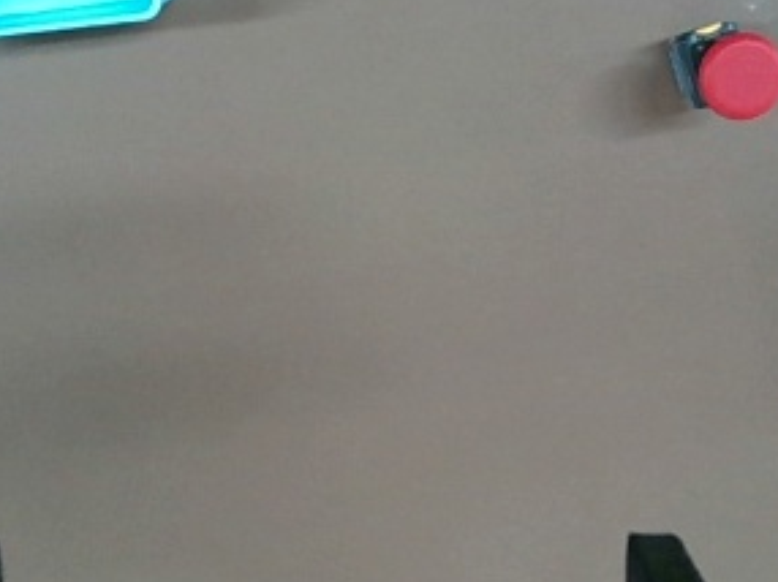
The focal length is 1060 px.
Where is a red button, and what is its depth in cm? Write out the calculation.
Location: (743, 69)
Endpoints: (742, 33), (742, 118)
Size in the image = 118 − 33 = 85 px
Real size ≈ 3.7 cm
Distance from the camera = focal length × real size ÷ size in the image = 1060 × 3.7 ÷ 85 = 46.1 cm
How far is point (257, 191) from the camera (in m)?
0.555
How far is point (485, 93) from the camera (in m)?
0.544
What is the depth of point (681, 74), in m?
0.523
